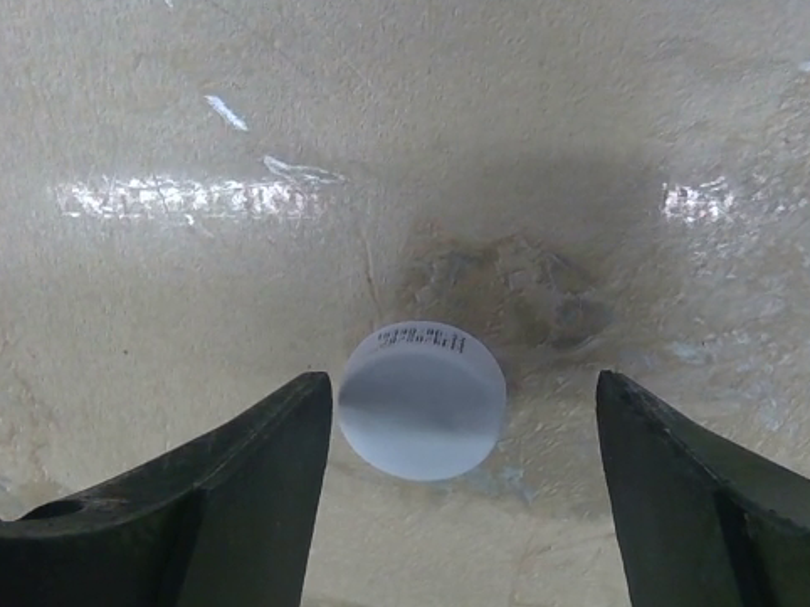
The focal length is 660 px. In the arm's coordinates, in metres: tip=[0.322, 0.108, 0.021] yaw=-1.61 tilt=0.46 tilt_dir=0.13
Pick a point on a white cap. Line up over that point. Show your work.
White cap: at (420, 401)
Spot straight below the gripper: (462, 387)
Offset right in the picture ≈ -0.009 m
Offset up in the picture ≈ -0.003 m
Picture right, in the arm's axes = (cos(yaw), sin(yaw)) = (cos(-1.61), sin(-1.61)) = (-0.039, -0.999)
Picture up, in the arm's axes = (-sin(yaw), cos(yaw)) = (0.999, -0.039)
Move = offset right × picture right + offset up × picture up = -0.009 × (-0.039, -0.999) + (-0.003) × (0.999, -0.039) = (-0.003, 0.009) m
Goal = tip + move = (0.322, 0.108) + (-0.003, 0.009) = (0.319, 0.117) m
Distance to move = √((-0.003)² + 0.009²) = 0.009 m
Lined up already (within 0.02 m)? 0.009 < 0.02, so yes
